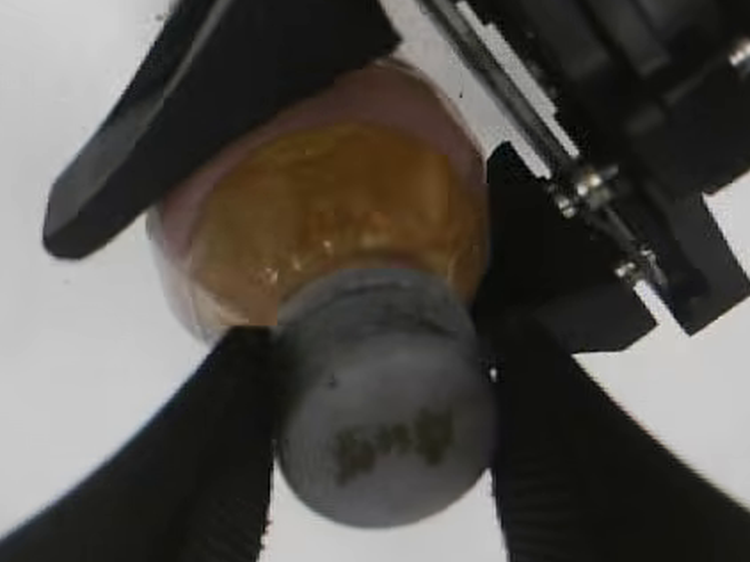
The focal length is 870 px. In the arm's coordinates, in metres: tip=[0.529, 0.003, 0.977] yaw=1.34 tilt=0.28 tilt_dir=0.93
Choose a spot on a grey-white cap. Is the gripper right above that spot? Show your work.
Grey-white cap: at (382, 420)
Going straight down, the gripper lands at: (386, 390)
Error right in the picture ≈ -0.005 m
Error up in the picture ≈ 0.009 m, ignoring height (the point only appears below the landing spot because of the viewpoint)
Picture right, in the arm's axes = (cos(yaw), sin(yaw)) = (cos(1.34), sin(1.34)) = (0.229, 0.973)
Picture up, in the arm's axes = (-sin(yaw), cos(yaw)) = (-0.973, 0.229)
Move = error right · picture right + error up · picture up = -0.005 · (0.229, 0.973) + 0.009 · (-0.973, 0.229) = (-0.010, -0.003) m
New position = tip + move = (0.529, 0.003) + (-0.010, -0.003) = (0.519, 0.000) m
Distance to move = √((-0.010)² + (-0.003)²) = 0.010 m
Lined up (within 0.02 m)? 0.010 < 0.02, so yes
